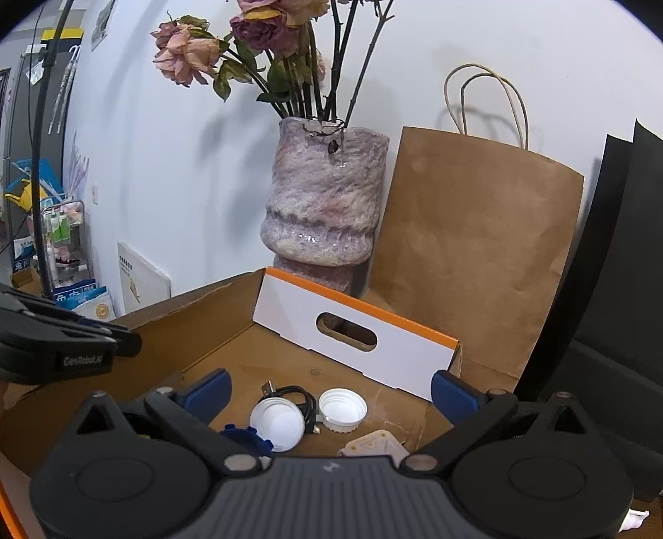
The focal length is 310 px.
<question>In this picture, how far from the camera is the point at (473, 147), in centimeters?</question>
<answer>The camera sees the point at (473, 147) at a depth of 26.2 centimeters.</answer>
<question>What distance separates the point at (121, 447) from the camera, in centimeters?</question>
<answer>The point at (121, 447) is at a depth of 5.1 centimeters.</answer>
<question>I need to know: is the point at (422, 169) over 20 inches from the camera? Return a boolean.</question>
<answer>False</answer>
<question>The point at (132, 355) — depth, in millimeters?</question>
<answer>Measured from the camera, the point at (132, 355) is 198 millimeters away.</answer>
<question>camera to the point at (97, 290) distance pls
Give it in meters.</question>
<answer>Looking through the camera, the point at (97, 290) is about 1.130 meters away.</answer>
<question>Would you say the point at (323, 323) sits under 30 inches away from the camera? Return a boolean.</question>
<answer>True</answer>
